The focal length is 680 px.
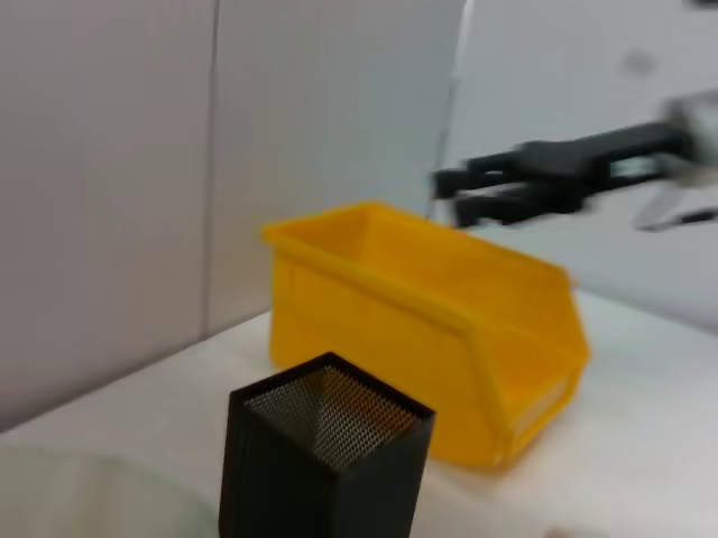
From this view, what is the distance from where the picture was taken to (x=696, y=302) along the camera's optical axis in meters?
0.764

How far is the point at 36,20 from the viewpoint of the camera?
38.3 cm

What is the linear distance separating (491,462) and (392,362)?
0.090m

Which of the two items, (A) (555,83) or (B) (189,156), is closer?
(B) (189,156)

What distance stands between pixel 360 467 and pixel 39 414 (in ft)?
0.924

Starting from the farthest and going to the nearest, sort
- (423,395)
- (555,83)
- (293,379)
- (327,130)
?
(555,83) > (327,130) > (423,395) > (293,379)

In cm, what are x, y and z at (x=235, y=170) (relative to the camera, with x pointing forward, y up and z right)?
(55.4, 8.2, -9.4)

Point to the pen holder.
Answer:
(327, 460)

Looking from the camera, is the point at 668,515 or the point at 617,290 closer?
the point at 668,515

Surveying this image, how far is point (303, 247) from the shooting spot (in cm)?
48.0

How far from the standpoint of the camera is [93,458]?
34.6cm

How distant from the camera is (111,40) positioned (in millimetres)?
427

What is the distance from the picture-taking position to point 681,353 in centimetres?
68.9

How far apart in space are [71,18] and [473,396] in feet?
1.077

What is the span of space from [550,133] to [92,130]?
541 mm

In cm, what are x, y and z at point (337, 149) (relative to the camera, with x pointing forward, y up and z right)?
(66.6, 12.0, -1.4)

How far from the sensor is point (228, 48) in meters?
0.508

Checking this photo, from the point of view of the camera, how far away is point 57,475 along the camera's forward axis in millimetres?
343
